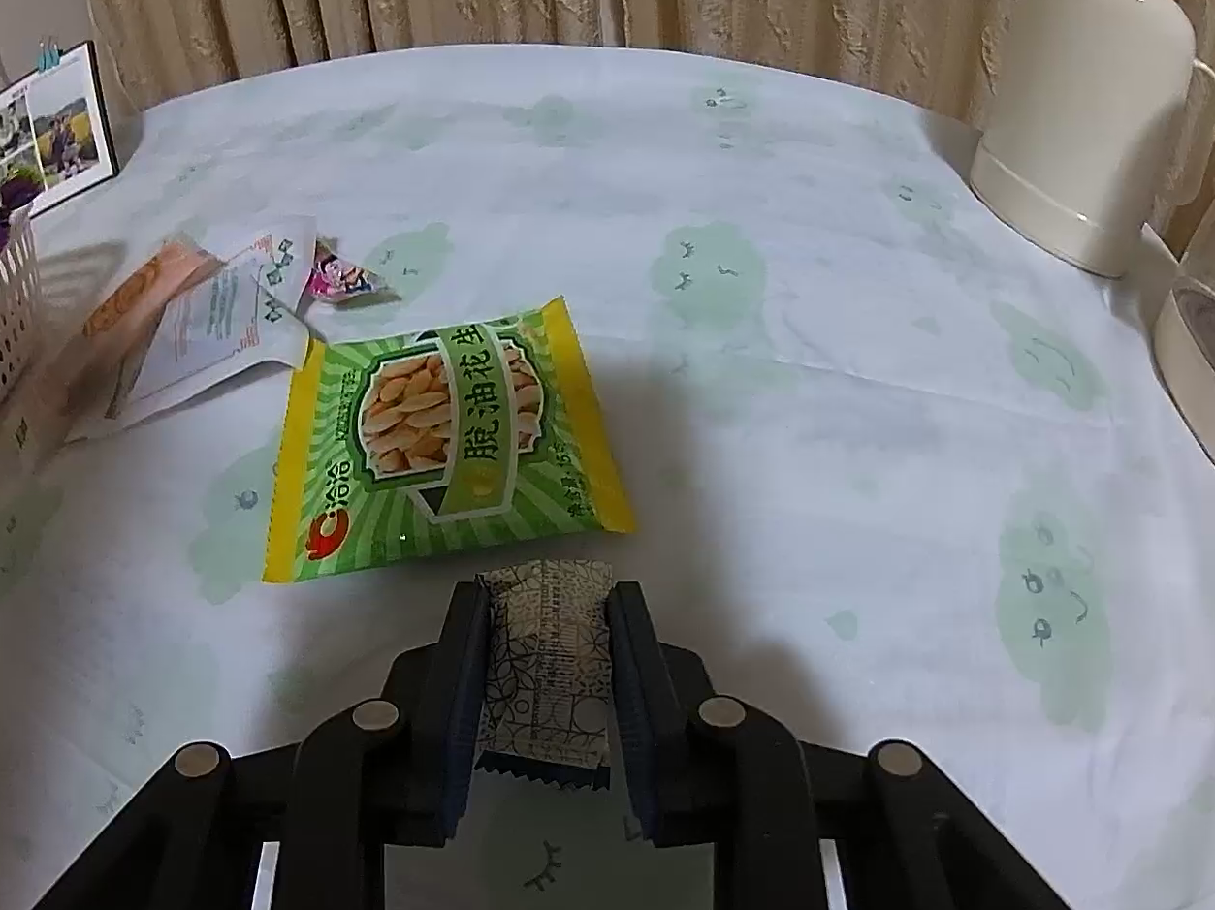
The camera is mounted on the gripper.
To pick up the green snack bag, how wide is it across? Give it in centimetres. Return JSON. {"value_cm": 9.1}
